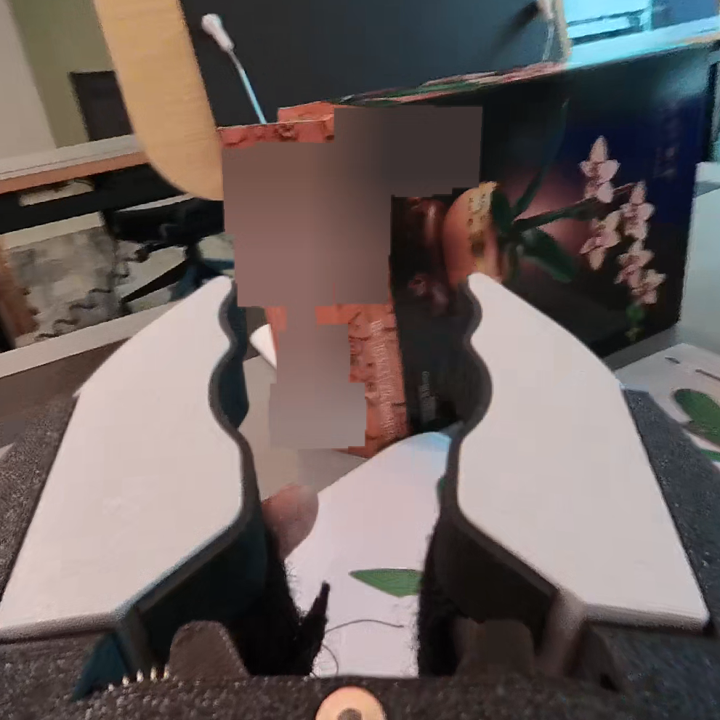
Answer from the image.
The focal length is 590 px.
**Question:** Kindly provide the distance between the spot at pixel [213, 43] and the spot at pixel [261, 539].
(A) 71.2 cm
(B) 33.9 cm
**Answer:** (B) 33.9 cm

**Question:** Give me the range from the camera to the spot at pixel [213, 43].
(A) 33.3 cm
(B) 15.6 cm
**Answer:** (A) 33.3 cm

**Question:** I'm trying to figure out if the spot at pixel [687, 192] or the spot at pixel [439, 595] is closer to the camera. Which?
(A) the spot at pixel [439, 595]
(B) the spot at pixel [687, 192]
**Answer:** (A) the spot at pixel [439, 595]

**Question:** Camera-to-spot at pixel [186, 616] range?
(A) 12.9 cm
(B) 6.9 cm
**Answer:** (B) 6.9 cm

